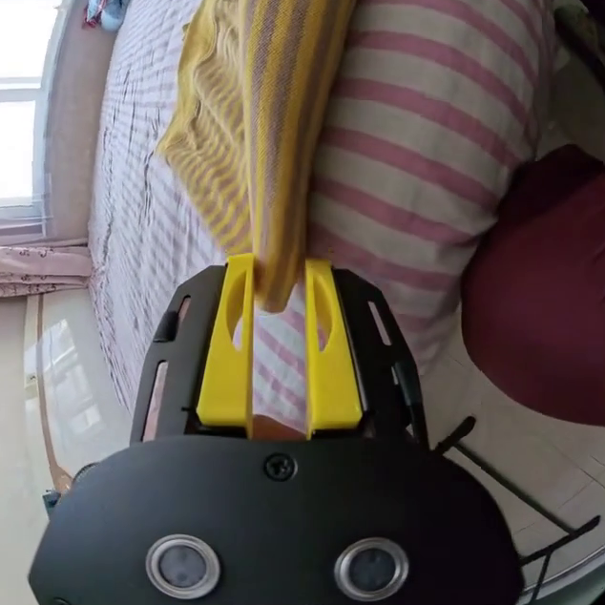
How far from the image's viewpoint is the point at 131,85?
0.648 metres

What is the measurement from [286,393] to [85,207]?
2.514 meters

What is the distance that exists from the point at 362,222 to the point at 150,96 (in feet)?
2.399

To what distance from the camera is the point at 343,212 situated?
0.682ft

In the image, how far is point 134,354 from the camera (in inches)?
35.46

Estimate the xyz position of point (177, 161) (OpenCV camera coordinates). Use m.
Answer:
(-0.181, -0.201, 0.326)

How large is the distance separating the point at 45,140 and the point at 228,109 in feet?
7.752

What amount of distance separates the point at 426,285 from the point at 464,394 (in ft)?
2.618

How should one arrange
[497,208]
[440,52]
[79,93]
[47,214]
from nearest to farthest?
1. [440,52]
2. [497,208]
3. [79,93]
4. [47,214]

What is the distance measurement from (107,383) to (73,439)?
1.530 feet

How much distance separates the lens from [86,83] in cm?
114.7

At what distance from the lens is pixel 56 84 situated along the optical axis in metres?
1.005

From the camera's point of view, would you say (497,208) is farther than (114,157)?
No

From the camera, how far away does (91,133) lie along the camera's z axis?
55.90 inches

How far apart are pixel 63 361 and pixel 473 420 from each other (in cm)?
237.2

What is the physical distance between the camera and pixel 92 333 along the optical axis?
1685 mm

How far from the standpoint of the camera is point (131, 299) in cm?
82.0

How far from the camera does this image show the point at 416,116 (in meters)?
0.151

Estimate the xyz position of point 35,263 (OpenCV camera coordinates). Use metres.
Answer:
(-2.195, -0.222, 1.507)

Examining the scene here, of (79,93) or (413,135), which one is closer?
(413,135)

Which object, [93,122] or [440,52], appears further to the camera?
[93,122]

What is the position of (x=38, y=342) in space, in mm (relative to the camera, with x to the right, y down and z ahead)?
(-1994, 408, 1432)

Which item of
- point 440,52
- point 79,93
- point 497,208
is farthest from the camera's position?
point 79,93
